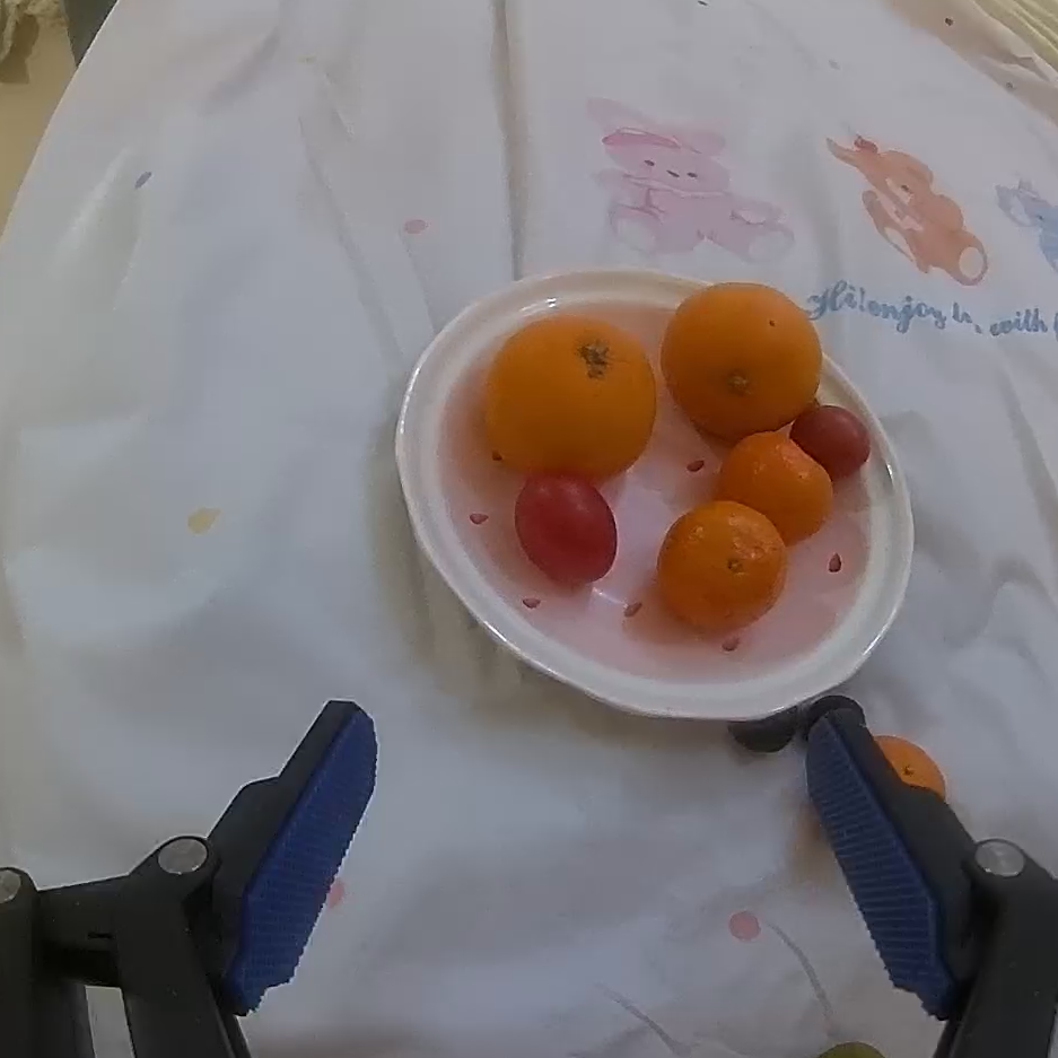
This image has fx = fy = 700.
The width across the tomato located at 562,516 works out to 1.3 in.
The photo places the white sheet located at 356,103 at a depth of 13.0 in.
The tomato located at 562,516 sits 8.7 in from the camera.
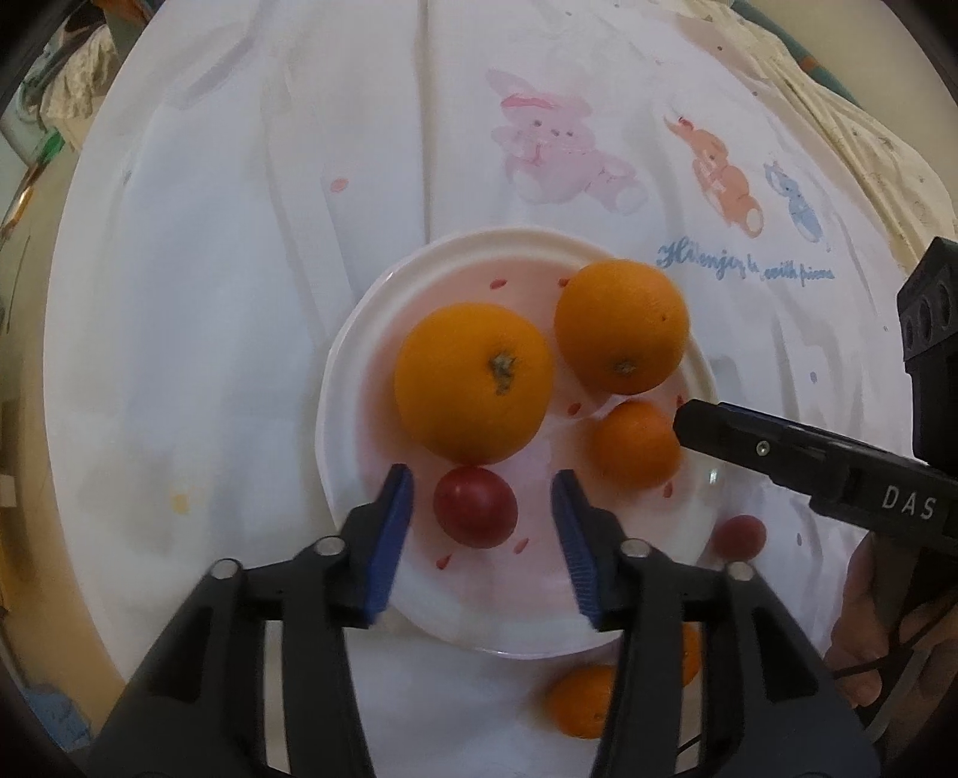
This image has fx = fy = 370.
The width across the red tomato located at 473,503 works out to 1.2 in.
The photo places the red tomato located at 473,503 at a depth of 5.0 in.
The pink-speckled white ceramic plate sits 5.5 in from the camera.
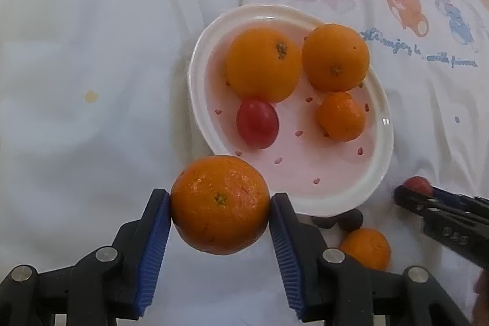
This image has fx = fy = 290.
The width across the mandarin located at 263,63 works out to 2.3 in.
The photo places the pink-and-white plate at a depth of 9.1 in.
The red tomato located at 255,119 sits 8.2 in from the camera.
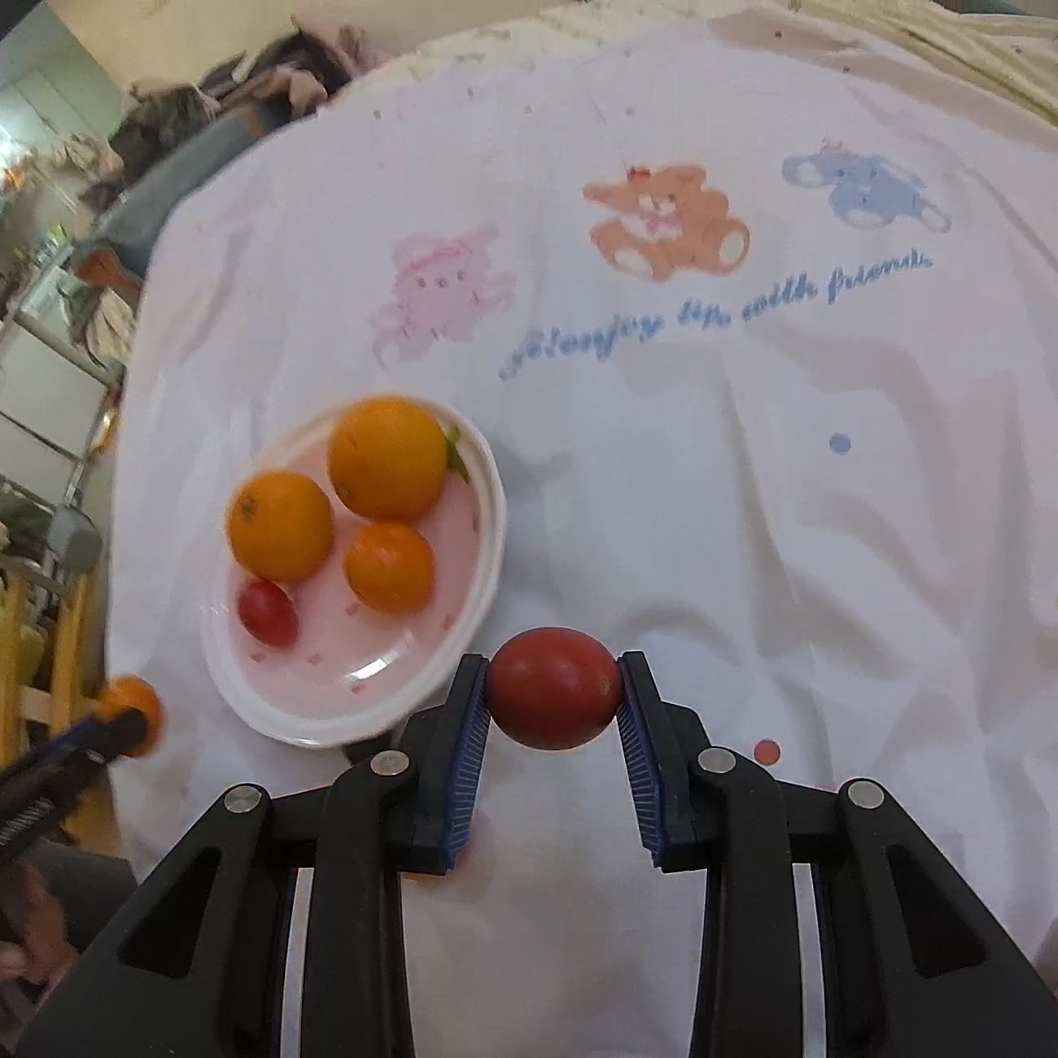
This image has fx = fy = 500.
The width across the red fruit located at 553,681 works out to 1.2 in.
The photo places the white printed cloth at a depth of 7.9 in.
The plate sits 9.1 in from the camera.
